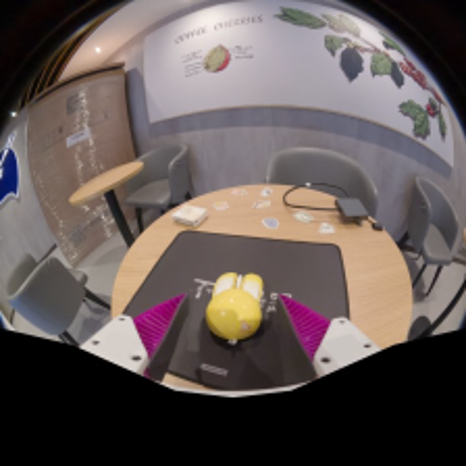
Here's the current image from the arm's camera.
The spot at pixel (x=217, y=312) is 5.2 centimetres above the work surface.
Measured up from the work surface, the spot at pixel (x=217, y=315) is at 5.0 centimetres.
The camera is 21.1 centimetres above the work surface.
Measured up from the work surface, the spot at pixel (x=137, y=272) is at 0.0 centimetres.
